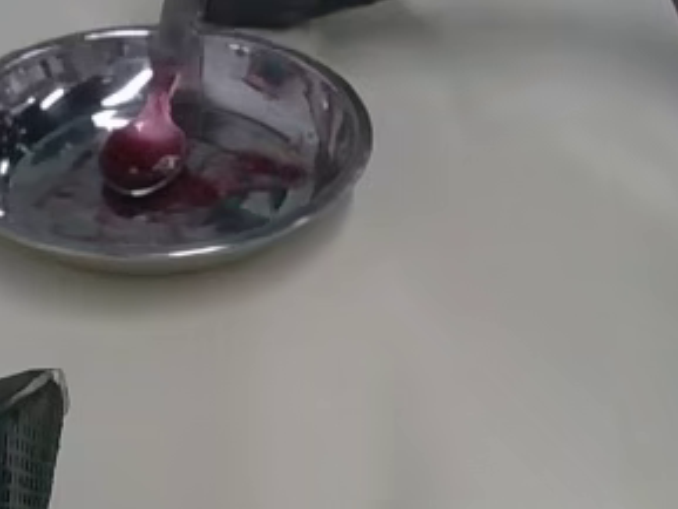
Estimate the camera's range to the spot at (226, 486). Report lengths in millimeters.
221
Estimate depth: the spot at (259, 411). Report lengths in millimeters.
240
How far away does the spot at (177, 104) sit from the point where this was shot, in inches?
13.3
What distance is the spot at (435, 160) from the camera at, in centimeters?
33.9
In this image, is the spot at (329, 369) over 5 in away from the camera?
yes
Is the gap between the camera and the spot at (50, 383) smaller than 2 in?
no
